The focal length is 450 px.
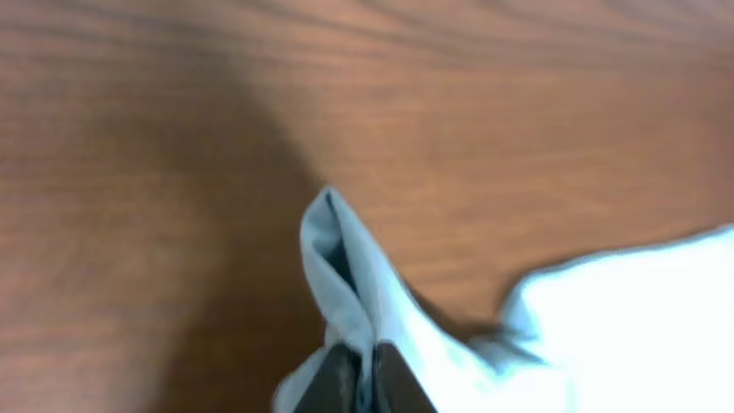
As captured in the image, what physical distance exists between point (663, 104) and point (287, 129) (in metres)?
0.336

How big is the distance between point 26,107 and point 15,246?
0.203 ft

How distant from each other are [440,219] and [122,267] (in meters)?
0.172

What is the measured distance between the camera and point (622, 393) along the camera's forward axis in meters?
0.274

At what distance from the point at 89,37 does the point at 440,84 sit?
0.197 meters

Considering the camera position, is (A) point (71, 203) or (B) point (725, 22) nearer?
(A) point (71, 203)

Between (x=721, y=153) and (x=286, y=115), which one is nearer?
(x=286, y=115)

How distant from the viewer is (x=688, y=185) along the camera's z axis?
1.239ft

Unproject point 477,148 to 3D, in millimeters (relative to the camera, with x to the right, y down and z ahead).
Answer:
(72, -38, 291)

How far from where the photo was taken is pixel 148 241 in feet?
0.668

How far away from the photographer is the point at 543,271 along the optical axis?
11.60 inches

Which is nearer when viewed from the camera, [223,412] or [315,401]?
[315,401]

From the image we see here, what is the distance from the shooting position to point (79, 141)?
199 mm

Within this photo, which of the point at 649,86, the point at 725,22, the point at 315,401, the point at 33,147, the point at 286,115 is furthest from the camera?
the point at 725,22

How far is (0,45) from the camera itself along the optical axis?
0.635 feet

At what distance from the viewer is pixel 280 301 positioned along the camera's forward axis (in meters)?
0.223

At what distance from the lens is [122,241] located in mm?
199

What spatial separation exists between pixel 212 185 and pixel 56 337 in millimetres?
92

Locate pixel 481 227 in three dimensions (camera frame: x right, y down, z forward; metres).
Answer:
(0.072, 0.013, 0.281)

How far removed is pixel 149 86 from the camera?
0.216m

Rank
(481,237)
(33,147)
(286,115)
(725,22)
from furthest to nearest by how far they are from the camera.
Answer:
(725,22), (481,237), (286,115), (33,147)

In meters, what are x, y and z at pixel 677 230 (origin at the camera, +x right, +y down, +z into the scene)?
(0.253, 0.020, 0.361)

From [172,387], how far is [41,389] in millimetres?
50
